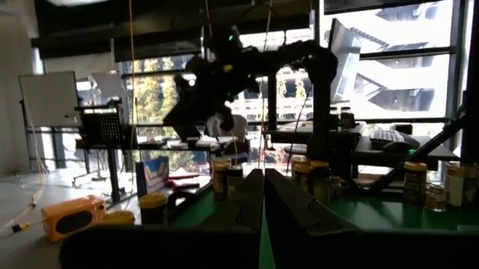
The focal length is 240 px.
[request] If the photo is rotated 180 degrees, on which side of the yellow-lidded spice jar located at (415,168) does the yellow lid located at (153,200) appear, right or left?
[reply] right
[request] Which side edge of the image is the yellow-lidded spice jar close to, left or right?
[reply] right
